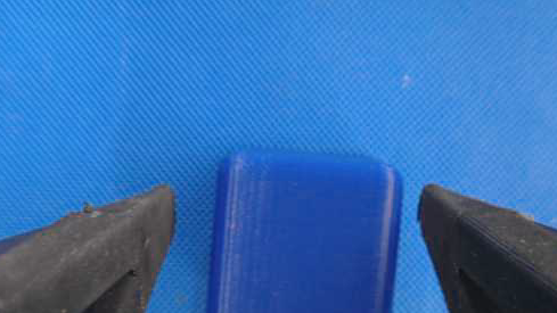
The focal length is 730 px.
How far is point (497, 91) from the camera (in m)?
0.17
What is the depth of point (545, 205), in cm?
17.4
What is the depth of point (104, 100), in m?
0.17
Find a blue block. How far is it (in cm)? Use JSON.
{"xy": [303, 248], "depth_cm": 13.6}
